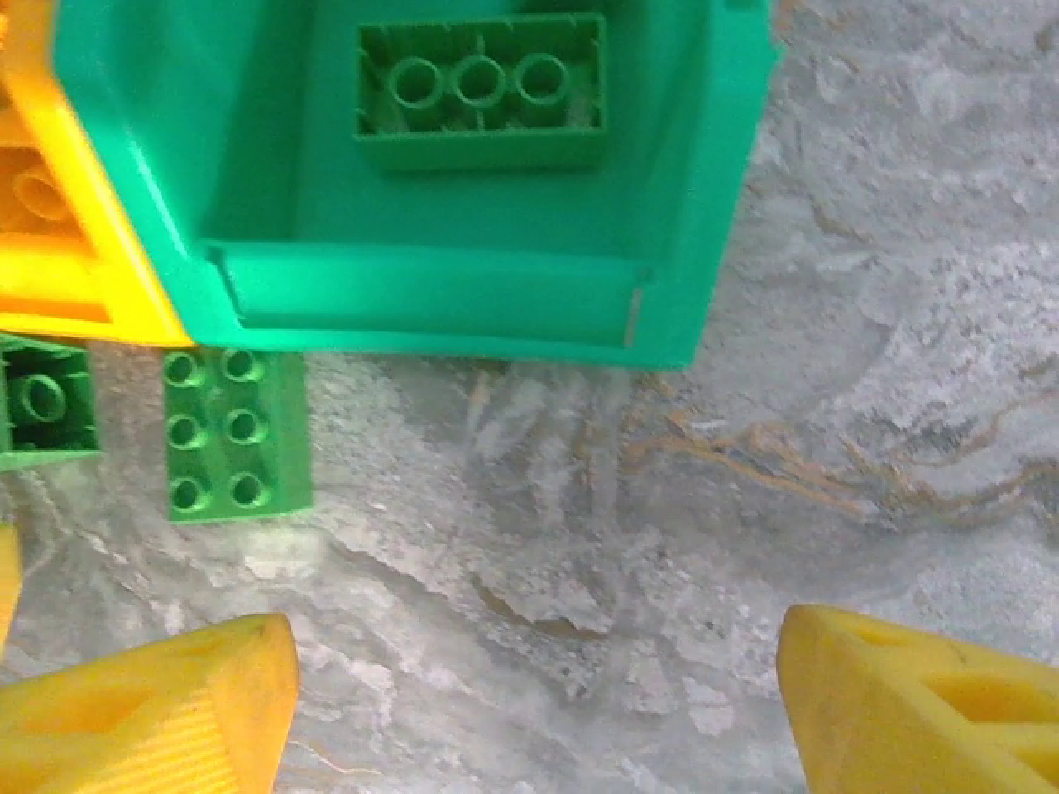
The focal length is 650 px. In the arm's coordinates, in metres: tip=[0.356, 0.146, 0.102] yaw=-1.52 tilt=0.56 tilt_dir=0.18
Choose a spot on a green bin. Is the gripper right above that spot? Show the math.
Green bin: pixel (449, 305)
Where the gripper would land: (564, 561)
Offset right in the image ~ -0.022 m
Offset up in the image ~ 0.062 m
Image right, in the arm's axes = (cos(yaw), sin(yaw)) = (cos(-1.52), sin(-1.52)) = (0.051, -0.999)
Image up, in the arm's axes = (-sin(yaw), cos(yaw)) = (0.999, 0.051)
Move = offset right * image right + offset up * image up = -0.022 * (0.051, -0.999) + 0.062 * (0.999, 0.051) = (0.061, 0.025) m
New position = tip + move = (0.356, 0.146) + (0.061, 0.025) = (0.417, 0.171) m
Length of the move = sqrt(0.061**2 + 0.025**2) = 0.066 m
Lined up (within 0.02 m)? 0.066 >= 0.02, so no
